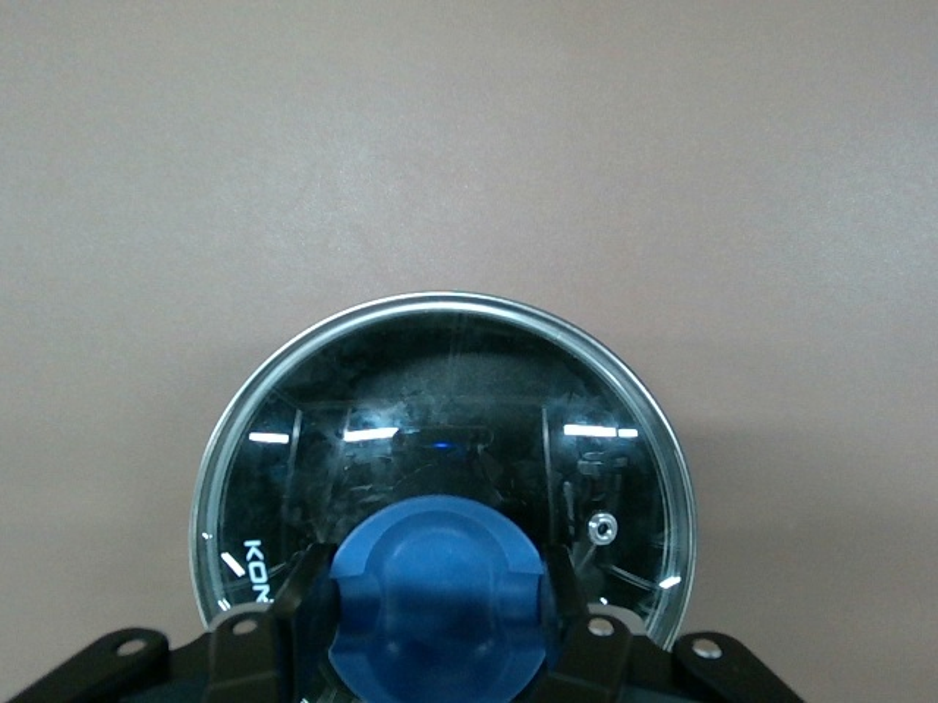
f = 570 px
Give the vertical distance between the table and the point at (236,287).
About 0.000 m
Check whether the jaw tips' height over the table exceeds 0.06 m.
Yes
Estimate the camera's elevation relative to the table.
About 0.277 m
